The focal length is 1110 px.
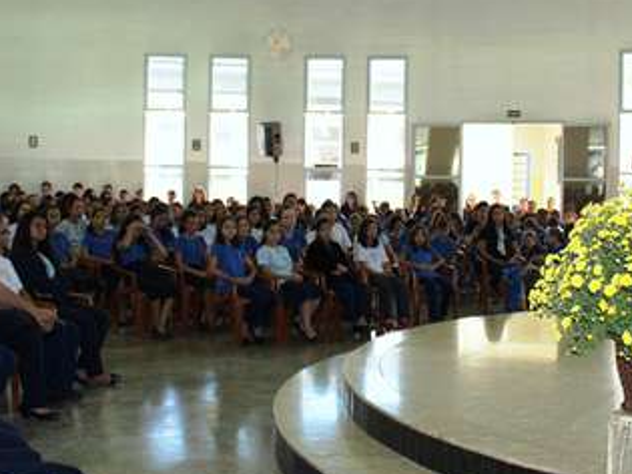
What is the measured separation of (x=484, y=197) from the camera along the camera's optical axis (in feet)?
53.6

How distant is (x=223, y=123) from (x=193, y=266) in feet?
26.7

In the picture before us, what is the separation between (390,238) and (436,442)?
6.08 meters

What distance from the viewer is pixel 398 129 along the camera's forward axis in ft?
53.8

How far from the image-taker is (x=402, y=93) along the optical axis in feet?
53.4

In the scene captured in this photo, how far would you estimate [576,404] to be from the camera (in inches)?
189

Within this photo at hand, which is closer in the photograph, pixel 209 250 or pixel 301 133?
pixel 209 250

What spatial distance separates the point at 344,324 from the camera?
9714 mm

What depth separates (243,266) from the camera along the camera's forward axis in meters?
8.64

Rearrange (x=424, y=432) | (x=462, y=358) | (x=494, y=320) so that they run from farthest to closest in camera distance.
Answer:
(x=494, y=320), (x=462, y=358), (x=424, y=432)

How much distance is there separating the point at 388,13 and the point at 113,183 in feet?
15.6

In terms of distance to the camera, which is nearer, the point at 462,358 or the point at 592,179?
the point at 462,358

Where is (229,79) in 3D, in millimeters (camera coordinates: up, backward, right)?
(2372, -16783, -1288)

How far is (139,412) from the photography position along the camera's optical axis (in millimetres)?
6015

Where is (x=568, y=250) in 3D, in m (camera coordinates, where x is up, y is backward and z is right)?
(-0.03, -2.36, 0.55)

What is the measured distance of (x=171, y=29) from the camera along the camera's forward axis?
16622 mm

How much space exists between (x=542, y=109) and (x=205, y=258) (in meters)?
7.87

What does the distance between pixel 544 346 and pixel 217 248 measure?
3.00 m

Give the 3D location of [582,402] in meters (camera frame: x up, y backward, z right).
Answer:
(-0.74, -4.85, 1.18)

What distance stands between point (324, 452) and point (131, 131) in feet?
41.3

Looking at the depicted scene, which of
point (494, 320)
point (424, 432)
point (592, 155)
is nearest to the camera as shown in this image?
point (424, 432)

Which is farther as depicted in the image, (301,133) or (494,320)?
(301,133)

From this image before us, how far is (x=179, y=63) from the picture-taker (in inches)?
658
